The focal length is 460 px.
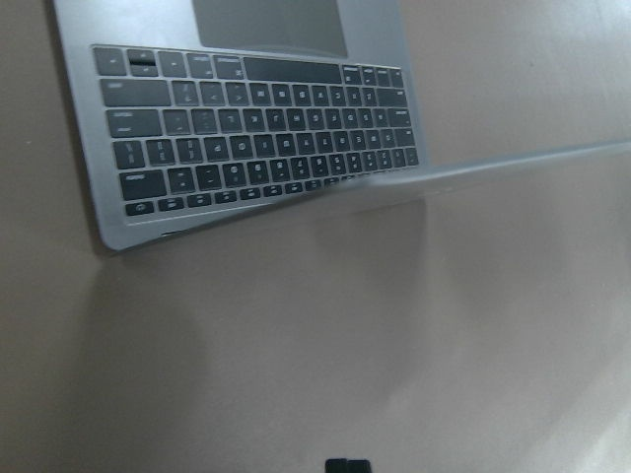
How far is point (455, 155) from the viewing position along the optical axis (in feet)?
1.60

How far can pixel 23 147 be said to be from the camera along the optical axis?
0.25m

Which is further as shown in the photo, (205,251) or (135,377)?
(205,251)

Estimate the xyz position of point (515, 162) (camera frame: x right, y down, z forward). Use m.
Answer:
(0.064, -0.025, 0.147)

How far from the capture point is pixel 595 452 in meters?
0.62

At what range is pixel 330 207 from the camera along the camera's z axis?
0.514ft

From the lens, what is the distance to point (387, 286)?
406 mm

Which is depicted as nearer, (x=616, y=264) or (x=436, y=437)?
(x=436, y=437)

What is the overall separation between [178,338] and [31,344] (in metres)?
0.08

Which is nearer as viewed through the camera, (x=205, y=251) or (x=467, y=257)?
(x=205, y=251)

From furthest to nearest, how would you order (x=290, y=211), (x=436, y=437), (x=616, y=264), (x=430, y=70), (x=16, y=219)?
(x=616, y=264) → (x=430, y=70) → (x=436, y=437) → (x=16, y=219) → (x=290, y=211)

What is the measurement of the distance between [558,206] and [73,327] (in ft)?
1.97

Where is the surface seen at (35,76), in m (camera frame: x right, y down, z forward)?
(-0.155, -0.090, 0.253)

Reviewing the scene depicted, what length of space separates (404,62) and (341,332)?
26.2 cm

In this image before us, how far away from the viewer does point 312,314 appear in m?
0.35

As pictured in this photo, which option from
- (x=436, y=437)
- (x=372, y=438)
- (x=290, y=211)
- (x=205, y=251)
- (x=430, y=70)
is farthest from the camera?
(x=430, y=70)

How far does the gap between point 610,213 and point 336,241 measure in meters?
0.58

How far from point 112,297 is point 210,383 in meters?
0.08

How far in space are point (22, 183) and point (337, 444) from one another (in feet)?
0.92

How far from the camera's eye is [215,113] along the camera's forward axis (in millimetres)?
309

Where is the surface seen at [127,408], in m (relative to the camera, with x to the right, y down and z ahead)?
(-0.109, 0.098, 0.265)

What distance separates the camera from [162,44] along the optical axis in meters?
0.29

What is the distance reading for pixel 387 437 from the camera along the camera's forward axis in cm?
38.8
